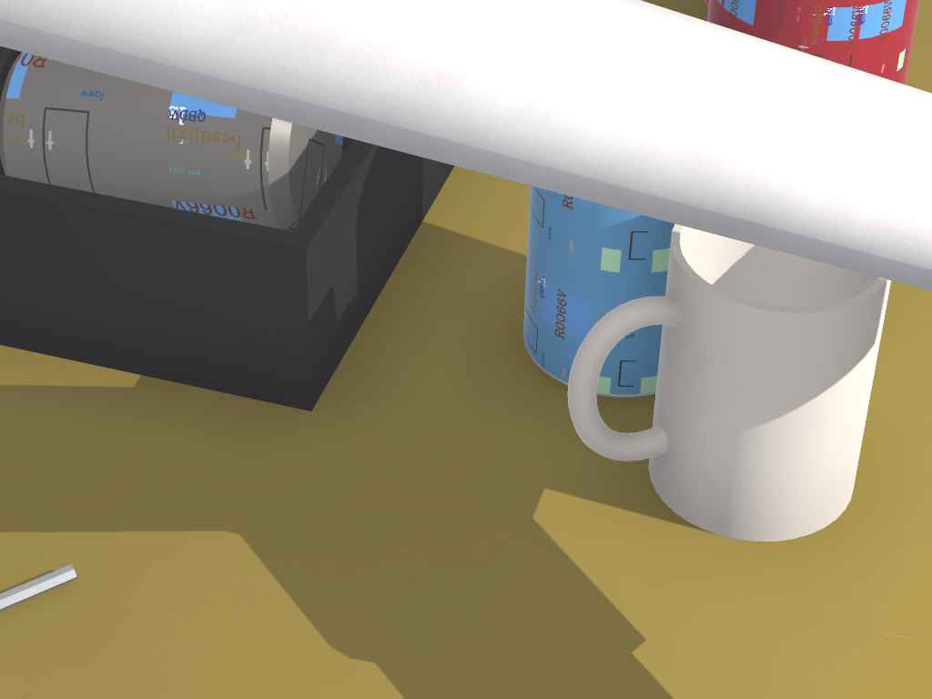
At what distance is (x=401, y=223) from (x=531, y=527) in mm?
174

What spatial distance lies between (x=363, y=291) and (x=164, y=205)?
0.086 meters

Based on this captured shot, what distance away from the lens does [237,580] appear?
705 millimetres

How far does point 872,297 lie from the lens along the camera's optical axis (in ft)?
2.212

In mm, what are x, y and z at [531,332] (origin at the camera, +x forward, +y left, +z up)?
(794, -25, 7)

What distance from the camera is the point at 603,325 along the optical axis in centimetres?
68.8

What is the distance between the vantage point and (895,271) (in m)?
0.552

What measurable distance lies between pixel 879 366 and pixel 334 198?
0.740 ft

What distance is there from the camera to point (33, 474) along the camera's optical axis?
2.447 feet

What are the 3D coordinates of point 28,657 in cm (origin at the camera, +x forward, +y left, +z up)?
(67.4, 14.3, -10.1)

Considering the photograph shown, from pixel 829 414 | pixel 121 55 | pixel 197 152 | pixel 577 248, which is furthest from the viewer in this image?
pixel 197 152

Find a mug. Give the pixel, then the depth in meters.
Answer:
(745, 386), 0.686 meters

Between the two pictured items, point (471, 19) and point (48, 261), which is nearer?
point (471, 19)

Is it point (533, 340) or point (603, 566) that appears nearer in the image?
point (603, 566)

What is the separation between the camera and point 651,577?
710 mm

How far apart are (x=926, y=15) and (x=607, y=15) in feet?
1.925

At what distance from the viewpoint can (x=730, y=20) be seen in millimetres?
859

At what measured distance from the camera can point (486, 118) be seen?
0.481 meters
